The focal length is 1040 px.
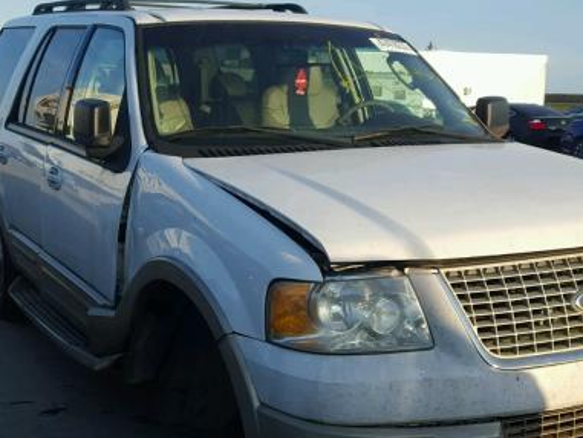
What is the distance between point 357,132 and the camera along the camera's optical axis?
469 centimetres

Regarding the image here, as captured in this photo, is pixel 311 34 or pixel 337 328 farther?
pixel 311 34

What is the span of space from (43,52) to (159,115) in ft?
6.41

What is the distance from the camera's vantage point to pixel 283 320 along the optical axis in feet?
10.7

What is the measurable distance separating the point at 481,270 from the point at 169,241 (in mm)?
1265

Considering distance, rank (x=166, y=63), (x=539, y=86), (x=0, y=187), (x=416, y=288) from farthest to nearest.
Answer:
(x=539, y=86)
(x=0, y=187)
(x=166, y=63)
(x=416, y=288)

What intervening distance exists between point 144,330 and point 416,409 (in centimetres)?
154

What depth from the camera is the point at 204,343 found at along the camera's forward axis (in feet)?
13.5

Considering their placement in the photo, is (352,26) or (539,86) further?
(539,86)

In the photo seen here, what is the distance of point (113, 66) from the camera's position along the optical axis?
496cm

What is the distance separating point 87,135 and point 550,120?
2436 cm

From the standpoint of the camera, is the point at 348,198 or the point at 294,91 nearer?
the point at 348,198

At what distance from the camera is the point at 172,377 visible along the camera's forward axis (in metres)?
4.32

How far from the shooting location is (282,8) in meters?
6.25

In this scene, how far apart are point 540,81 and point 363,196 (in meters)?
43.1

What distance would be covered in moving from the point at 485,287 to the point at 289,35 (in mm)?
2290

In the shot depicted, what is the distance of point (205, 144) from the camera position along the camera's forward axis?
173 inches

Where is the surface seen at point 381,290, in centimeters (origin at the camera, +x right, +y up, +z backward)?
(28, -22, -322)

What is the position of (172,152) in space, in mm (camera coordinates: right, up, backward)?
(-491, 273, -4288)

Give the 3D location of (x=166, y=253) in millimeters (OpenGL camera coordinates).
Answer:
(-476, -131, -3948)

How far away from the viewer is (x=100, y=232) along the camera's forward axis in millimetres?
4735

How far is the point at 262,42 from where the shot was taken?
5058 millimetres

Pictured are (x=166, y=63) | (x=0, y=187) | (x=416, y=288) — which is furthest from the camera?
(x=0, y=187)
